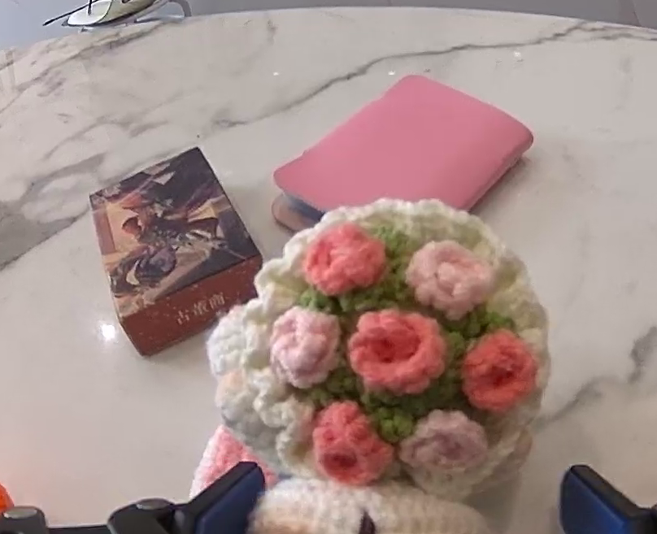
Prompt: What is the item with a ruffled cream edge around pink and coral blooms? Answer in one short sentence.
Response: It is a crocheted flower bouquet.

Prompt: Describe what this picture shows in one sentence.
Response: A crocheted bouquet of pink and coral flowers is in front of a dark illustrated box and a flat pink item on a white marble-patterned table, with dark gripper parts at the bottom edge.

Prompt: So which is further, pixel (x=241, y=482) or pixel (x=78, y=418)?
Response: pixel (x=78, y=418)

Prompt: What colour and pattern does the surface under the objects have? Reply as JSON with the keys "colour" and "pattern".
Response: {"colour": "white", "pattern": "grey marble veining"}

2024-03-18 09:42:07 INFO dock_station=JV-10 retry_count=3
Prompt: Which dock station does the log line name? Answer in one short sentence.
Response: The dock station is JV-10.

